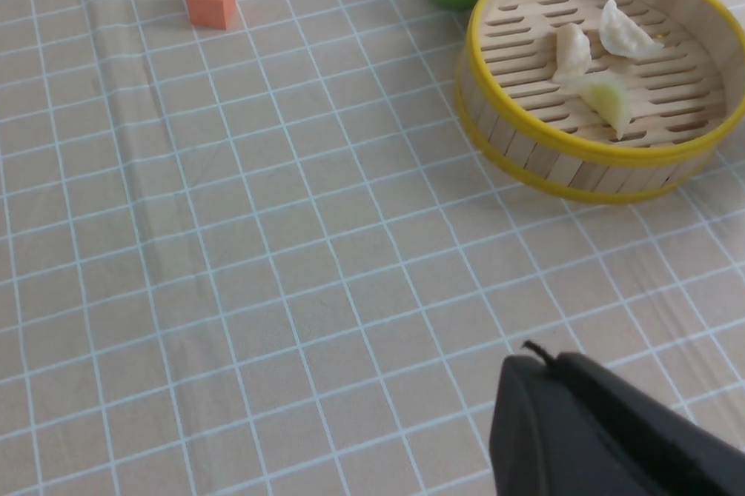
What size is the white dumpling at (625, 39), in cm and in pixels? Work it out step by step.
Physical span ≈ 5.1 cm
Opposite edges: (601, 17), (646, 57)
Apparent span = sqrt((646 - 601)^2 + (57 - 17)^2) = 60 px
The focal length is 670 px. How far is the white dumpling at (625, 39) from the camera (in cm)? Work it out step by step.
Distance from the camera = focal length * physical span / apparent span = 670 * 5.1 / 60 = 56.9 cm
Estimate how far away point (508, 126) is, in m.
0.531
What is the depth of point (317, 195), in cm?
56.2
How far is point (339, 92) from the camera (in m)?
0.616
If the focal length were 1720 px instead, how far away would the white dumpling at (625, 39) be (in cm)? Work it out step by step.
Distance from the camera = focal length * physical span / apparent span = 1720 * 5.1 / 60 = 146.2 cm
